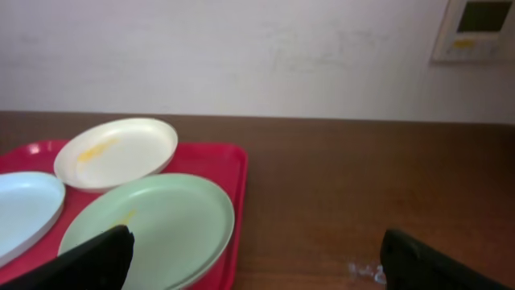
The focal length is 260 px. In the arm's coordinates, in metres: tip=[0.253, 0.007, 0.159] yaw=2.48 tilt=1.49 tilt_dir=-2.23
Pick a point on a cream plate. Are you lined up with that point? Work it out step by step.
Cream plate: pixel (117, 153)
Spot straight below the gripper: below the picture
Gap right in the picture ≈ -0.249 m
Gap up in the picture ≈ 0.327 m
Picture right, in the arm's axes = (cos(yaw), sin(yaw)) = (cos(2.48), sin(2.48)) = (-0.789, 0.614)
Picture up, in the arm's axes = (-sin(yaw), cos(yaw)) = (-0.614, -0.789)
Move = gap right × picture right + gap up × picture up = -0.249 × (-0.789, 0.614) + 0.327 × (-0.614, -0.789) = (-0.004, -0.411) m
Goal = tip + move = (0.253, 0.007) + (-0.004, -0.411) = (0.249, -0.404) m
Length of the move = √((-0.004)² + (-0.411)²) = 0.411 m
Lined up (within 0.02 m)? 0.411 ≥ 0.02, so no
